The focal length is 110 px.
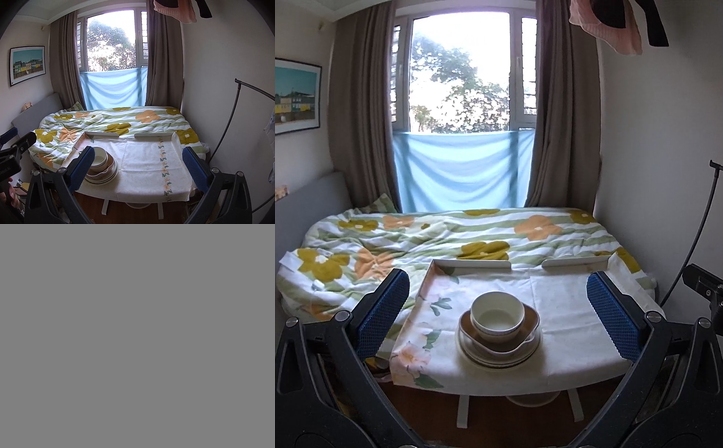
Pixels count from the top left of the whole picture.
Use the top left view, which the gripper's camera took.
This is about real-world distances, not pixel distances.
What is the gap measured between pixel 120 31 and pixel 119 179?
189.0 centimetres

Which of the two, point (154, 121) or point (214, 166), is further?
point (154, 121)

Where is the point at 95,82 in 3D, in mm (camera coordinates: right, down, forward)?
(-719, -580, 1614)

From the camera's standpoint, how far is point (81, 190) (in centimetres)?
35.2

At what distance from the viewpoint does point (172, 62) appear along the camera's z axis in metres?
1.328

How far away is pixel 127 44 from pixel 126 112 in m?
1.109

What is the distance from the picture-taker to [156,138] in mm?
660

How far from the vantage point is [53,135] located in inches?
33.69

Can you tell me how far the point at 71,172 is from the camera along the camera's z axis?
0.069m

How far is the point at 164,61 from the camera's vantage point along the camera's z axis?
1.347 metres

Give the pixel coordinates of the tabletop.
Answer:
(146, 172)

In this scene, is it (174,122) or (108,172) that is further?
(174,122)

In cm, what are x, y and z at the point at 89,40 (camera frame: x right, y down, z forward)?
(-81.0, -130.4, 129.0)

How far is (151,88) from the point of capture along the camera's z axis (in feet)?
5.015

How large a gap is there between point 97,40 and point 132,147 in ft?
5.685

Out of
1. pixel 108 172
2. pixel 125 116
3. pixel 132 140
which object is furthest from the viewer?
pixel 125 116

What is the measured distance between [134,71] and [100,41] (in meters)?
0.794

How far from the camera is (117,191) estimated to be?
0.353m
